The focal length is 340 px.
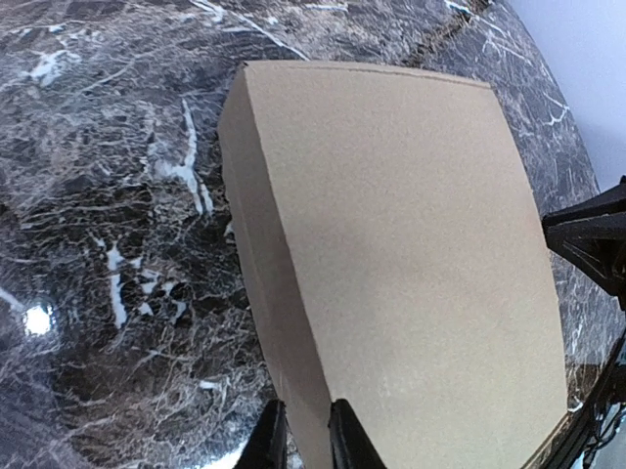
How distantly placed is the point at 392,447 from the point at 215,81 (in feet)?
0.71

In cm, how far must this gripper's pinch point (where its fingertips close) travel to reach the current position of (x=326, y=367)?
2.4

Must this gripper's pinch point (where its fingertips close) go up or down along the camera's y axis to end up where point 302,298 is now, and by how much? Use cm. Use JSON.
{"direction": "up", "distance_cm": 3.2}

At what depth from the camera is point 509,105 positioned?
32.4cm

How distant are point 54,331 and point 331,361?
0.13m

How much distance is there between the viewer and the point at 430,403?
129 mm

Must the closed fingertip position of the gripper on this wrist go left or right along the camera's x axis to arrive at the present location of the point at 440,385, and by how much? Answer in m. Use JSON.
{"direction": "right", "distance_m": 0.059}

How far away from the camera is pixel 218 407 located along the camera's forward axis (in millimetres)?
151

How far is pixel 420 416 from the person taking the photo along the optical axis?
12.7 centimetres

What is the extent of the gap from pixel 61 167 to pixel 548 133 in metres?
0.52

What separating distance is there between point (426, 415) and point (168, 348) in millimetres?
125

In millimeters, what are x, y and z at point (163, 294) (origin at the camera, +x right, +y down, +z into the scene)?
(-69, 29, 153)

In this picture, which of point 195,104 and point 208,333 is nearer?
point 208,333

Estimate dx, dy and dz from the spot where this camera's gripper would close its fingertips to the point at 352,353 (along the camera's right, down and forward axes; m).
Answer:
(0.016, -0.010, 0.027)

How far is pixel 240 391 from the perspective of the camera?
157mm

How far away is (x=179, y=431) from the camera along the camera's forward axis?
5.54 inches

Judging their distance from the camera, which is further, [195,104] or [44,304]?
[195,104]

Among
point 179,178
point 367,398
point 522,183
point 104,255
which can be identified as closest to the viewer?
point 367,398

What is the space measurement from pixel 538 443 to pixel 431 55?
33.9 centimetres

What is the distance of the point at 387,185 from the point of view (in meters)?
0.14

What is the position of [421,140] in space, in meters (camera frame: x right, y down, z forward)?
(0.058, -0.047, 0.155)

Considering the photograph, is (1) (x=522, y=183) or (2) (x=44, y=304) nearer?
(2) (x=44, y=304)

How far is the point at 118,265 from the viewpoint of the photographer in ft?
0.48

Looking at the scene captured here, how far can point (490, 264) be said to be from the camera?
0.16 meters

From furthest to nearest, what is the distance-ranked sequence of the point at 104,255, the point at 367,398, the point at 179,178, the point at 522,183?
the point at 522,183
the point at 179,178
the point at 104,255
the point at 367,398

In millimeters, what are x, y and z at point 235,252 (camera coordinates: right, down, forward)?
(-36, 9, 171)

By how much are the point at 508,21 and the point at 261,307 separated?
23.54 inches
